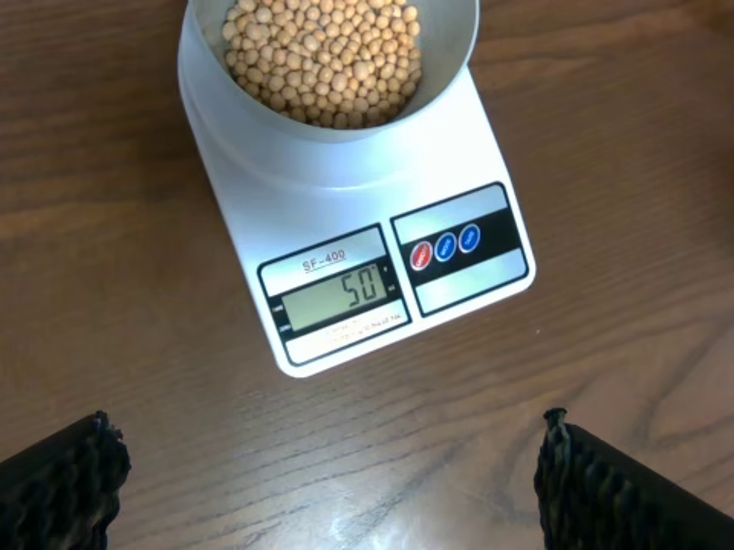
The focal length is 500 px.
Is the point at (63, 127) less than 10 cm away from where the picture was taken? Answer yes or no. No.
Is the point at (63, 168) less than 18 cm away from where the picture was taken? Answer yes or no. No.
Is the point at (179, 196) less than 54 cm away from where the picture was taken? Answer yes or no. Yes.
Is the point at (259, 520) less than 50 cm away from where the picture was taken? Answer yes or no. Yes.
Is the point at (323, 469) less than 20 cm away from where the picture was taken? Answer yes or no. No.
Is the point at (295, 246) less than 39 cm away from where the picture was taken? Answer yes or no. Yes.
